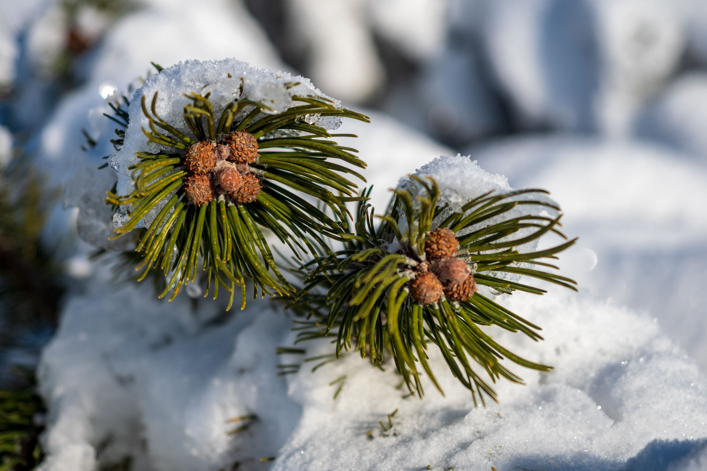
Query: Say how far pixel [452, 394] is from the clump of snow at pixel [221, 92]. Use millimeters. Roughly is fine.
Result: 123 mm.
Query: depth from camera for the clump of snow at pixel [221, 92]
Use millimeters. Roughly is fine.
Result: 123 mm.
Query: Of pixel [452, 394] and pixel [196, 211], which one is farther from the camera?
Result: Pixel [452, 394].
